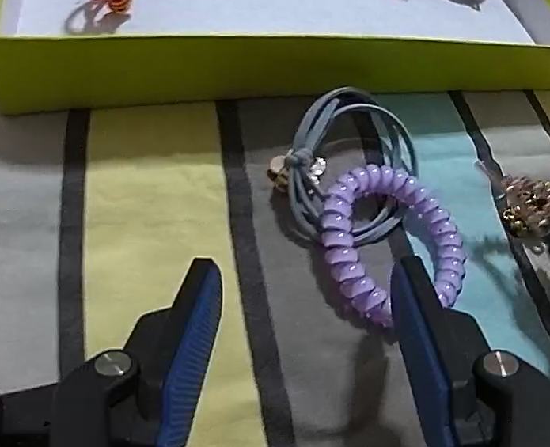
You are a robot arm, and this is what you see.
Which lies at a shorter distance from the camera: the spot at (437, 403) or the spot at (9, 330)?
The spot at (437, 403)
Which lies at a shorter distance from the camera: the spot at (16, 89) or the spot at (415, 190)?
The spot at (16, 89)
Which lies at a shorter distance from the camera: the spot at (59, 418) or the spot at (236, 191)?
The spot at (59, 418)
Between the spot at (236, 191) and the spot at (415, 190), how far is it, in centimeters?
About 5.9 centimeters
Depth to the spot at (358, 342), please. Answer in centimeters.
About 13.7 centimeters
